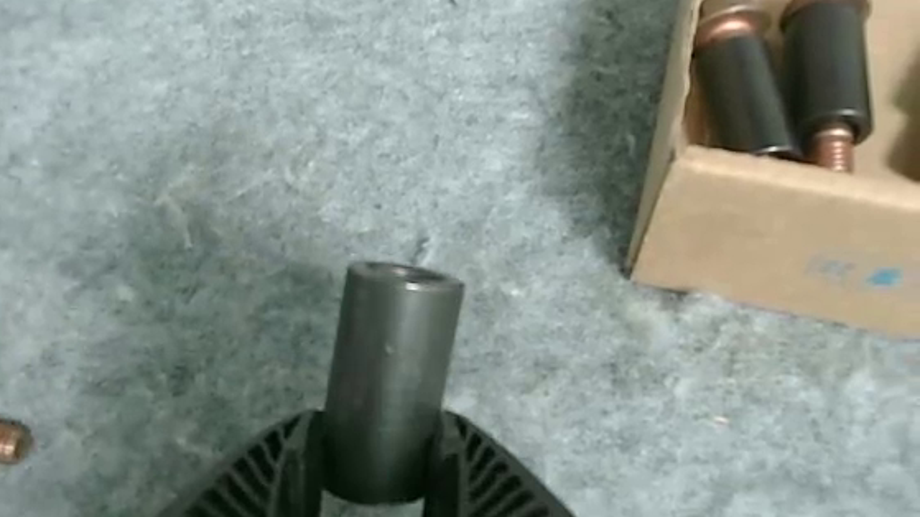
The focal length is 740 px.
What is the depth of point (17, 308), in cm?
19.6
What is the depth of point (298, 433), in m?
0.118
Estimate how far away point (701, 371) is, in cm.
16.4
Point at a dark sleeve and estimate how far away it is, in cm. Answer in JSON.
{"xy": [389, 341], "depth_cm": 11.9}
